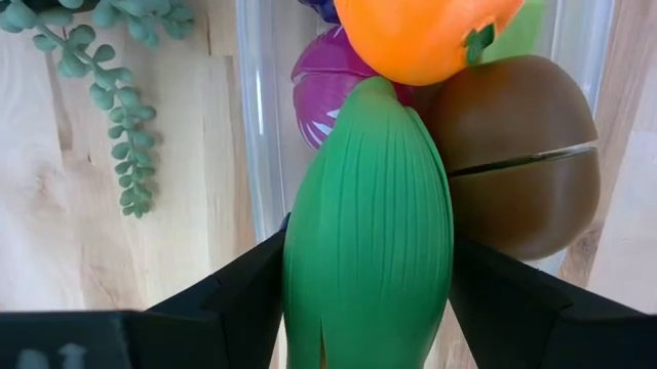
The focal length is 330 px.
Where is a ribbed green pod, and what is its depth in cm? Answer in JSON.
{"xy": [371, 239], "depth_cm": 7.5}
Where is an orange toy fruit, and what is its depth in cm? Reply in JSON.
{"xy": [418, 39], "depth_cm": 8.3}
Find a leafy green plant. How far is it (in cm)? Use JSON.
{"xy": [149, 15], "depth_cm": 13.1}
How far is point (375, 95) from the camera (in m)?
0.090
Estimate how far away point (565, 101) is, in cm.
9.1
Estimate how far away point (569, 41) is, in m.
0.156
